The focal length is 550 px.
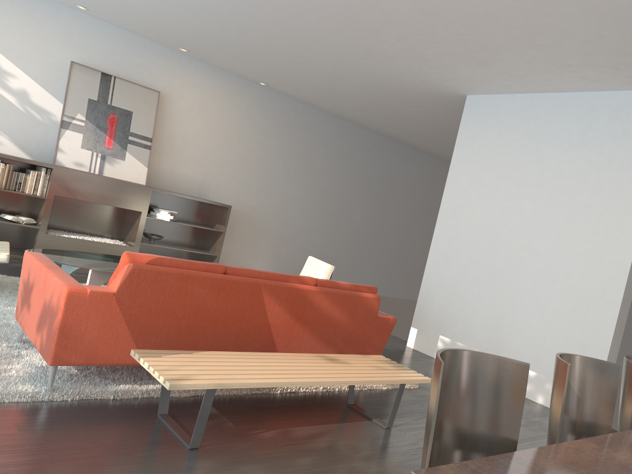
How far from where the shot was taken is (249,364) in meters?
3.17

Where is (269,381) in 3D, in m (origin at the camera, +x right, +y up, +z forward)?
(-0.25, -0.80, 2.94)

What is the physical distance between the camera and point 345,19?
5.13 m

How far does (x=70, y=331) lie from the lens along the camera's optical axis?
2.88 m

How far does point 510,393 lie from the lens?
70.7 inches

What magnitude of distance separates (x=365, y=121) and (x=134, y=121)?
4.07m

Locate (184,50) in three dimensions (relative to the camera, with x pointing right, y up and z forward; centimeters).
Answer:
(-184, 255, 768)

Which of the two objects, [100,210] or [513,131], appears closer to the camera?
[513,131]

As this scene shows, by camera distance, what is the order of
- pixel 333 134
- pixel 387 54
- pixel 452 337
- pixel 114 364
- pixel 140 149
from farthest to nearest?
1. pixel 333 134
2. pixel 140 149
3. pixel 452 337
4. pixel 387 54
5. pixel 114 364

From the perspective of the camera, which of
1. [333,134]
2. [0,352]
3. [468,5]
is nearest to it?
[0,352]

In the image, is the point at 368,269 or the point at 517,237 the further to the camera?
the point at 368,269

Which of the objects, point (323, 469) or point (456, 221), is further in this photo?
point (456, 221)

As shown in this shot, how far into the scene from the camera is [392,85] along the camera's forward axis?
700cm

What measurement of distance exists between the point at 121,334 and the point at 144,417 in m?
0.47

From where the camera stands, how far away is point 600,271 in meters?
5.16

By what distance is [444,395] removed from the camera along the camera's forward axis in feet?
5.56

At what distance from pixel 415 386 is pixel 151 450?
9.31 feet

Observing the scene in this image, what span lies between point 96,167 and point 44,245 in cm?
120

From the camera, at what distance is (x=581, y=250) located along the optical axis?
5.32 m

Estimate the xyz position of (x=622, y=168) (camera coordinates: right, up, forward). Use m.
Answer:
(2.89, 0.60, 5.16)

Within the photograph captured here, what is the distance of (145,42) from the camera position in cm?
758

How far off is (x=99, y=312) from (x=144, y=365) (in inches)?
16.2

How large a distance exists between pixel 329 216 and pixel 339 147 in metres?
1.29
